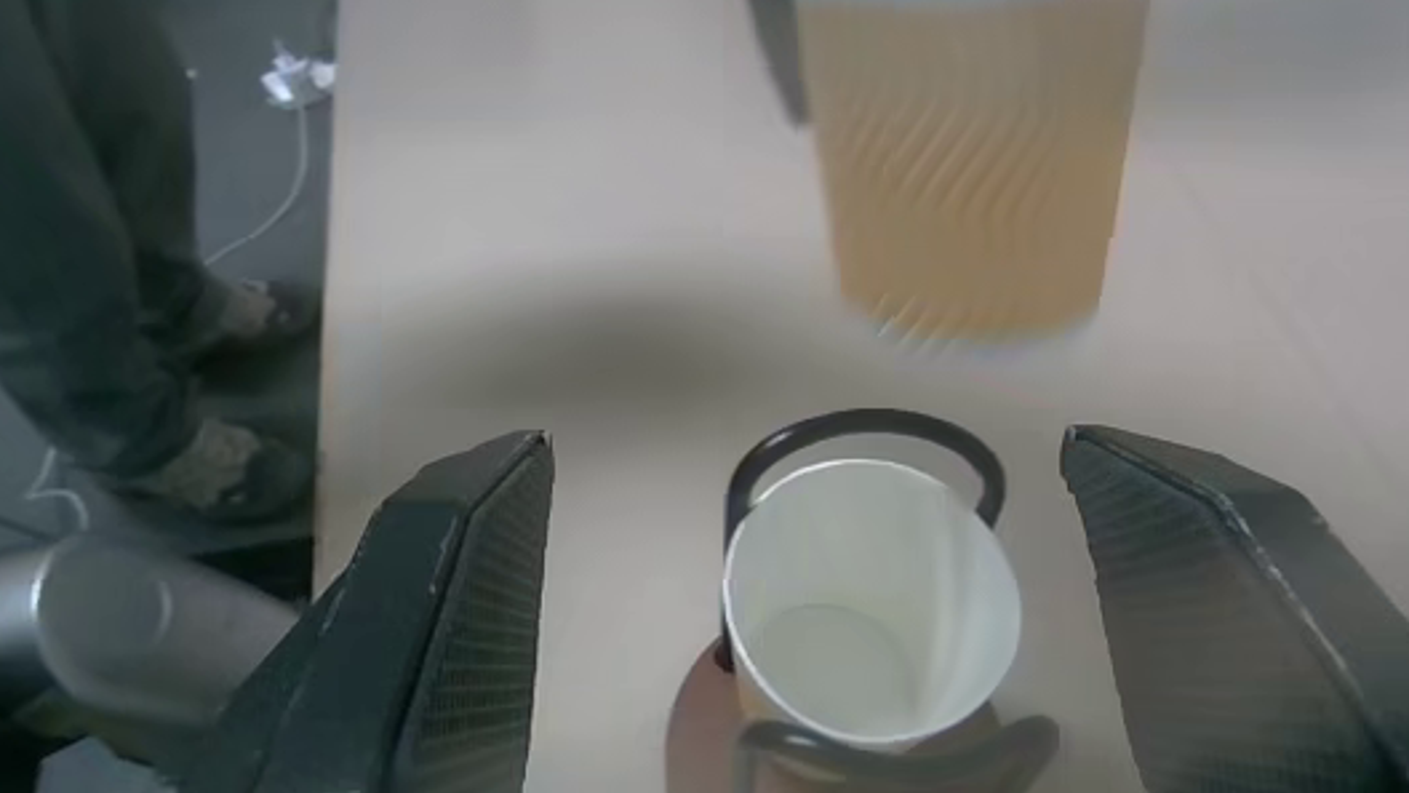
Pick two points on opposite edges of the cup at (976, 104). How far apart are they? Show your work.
True span ~ 5.6 cm
Opposite edges: (811, 120), (1132, 90)
Span in the image = sqrt((1132 - 811)**2 + (120 - 90)**2) = 322 px
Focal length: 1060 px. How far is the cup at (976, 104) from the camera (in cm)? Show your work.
Distance = focal length * true span / span in the image = 1060 * 5.6 / 322 = 18.4 cm
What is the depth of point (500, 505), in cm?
8.2
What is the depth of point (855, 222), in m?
0.20
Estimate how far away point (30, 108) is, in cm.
80.3
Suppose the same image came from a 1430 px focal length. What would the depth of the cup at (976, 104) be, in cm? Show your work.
Distance = focal length * true span / span in the image = 1430 * 5.6 / 322 = 24.9 cm
